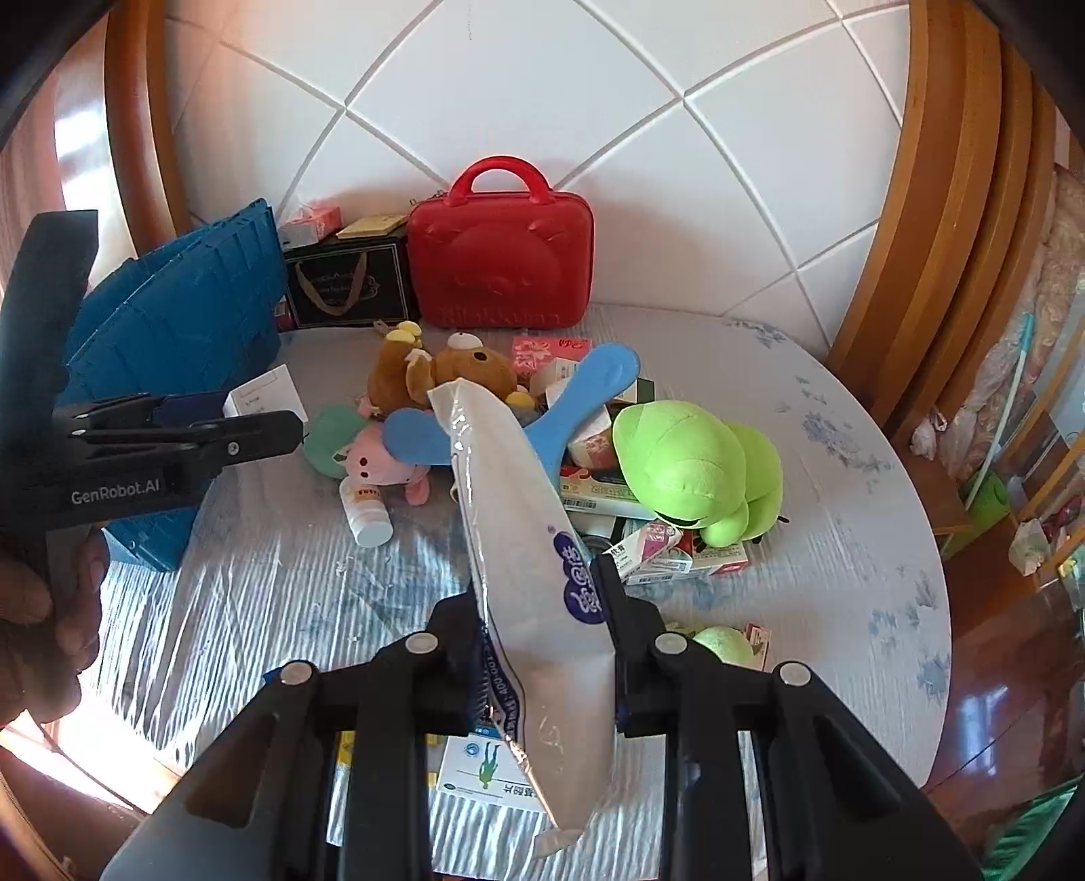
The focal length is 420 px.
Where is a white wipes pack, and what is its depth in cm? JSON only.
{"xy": [548, 638], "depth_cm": 8.0}
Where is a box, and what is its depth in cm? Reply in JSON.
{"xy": [352, 282], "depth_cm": 65.2}
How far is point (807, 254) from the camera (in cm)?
65.9
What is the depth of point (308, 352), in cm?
68.3
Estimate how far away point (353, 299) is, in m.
0.677
